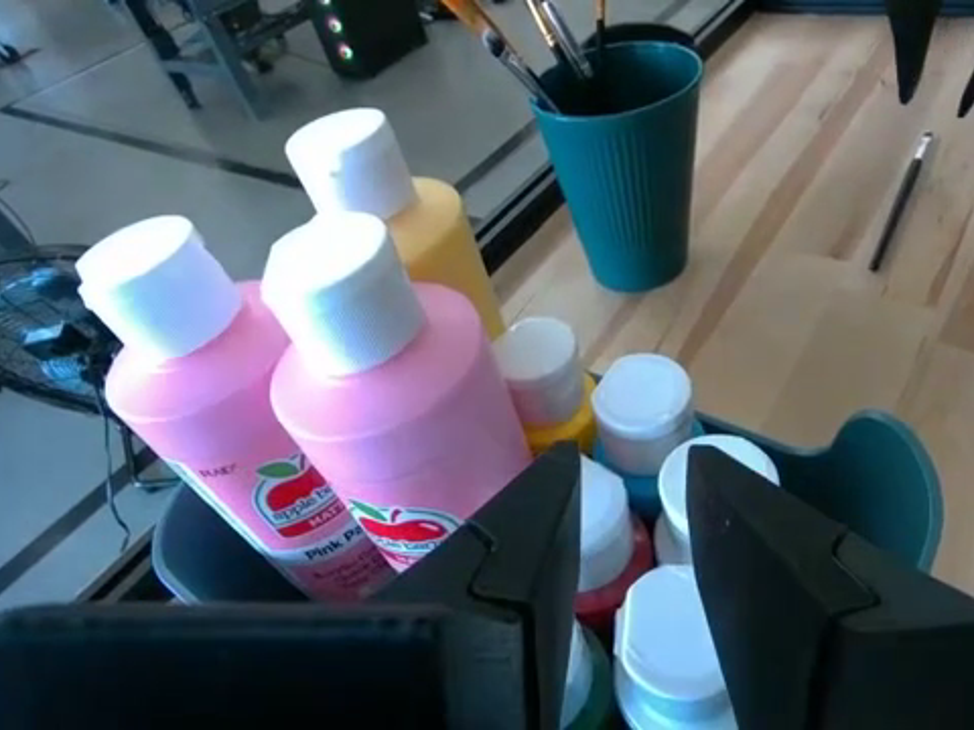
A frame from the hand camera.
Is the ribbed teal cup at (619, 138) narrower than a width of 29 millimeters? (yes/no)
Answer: no
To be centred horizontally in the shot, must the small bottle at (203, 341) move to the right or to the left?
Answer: right
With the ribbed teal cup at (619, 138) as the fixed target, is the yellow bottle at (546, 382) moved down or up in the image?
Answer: up
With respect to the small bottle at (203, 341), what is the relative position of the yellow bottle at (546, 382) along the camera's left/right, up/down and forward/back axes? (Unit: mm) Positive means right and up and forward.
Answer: +77, -10, +37
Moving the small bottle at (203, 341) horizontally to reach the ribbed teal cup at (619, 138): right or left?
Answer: right
